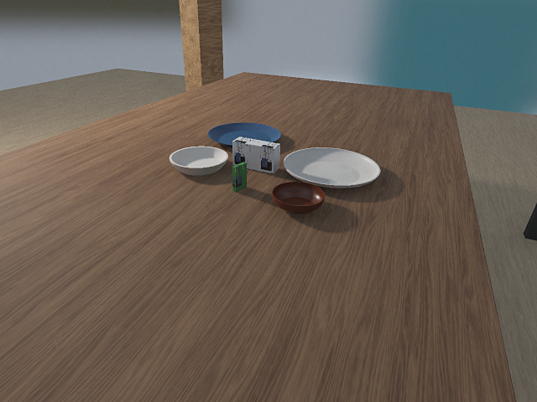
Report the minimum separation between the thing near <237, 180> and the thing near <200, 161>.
2.9 inches

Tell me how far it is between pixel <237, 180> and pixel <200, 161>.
6.5 inches

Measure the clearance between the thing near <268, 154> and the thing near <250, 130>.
1.8 inches

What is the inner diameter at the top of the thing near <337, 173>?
7.9 inches

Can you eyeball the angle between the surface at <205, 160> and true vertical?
88°

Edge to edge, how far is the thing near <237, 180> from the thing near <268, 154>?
3.1 inches

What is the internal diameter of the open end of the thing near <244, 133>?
7.5 inches

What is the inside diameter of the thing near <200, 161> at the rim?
4.6 inches

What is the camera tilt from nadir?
61°

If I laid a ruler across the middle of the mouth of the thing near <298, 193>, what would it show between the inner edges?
3.6 inches

